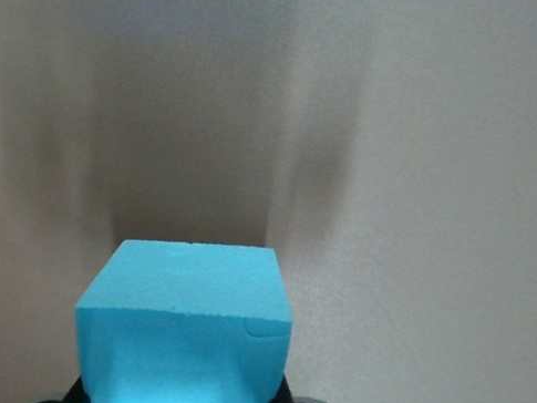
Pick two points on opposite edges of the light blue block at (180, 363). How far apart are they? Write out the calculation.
Actual size: about 5.7 cm
Opposite edges: (81, 363), (284, 363)
Size in the image = 284 - 81 = 203 px
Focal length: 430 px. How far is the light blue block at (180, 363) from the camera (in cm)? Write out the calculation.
Distance = focal length * actual size / size in the image = 430 * 5.7 / 203 = 12.1 cm
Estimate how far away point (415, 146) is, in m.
0.17
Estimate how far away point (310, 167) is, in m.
0.18
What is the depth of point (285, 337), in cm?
11.5
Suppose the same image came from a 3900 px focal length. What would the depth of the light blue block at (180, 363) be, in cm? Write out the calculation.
Distance = focal length * actual size / size in the image = 3900 * 5.7 / 203 = 109.5 cm
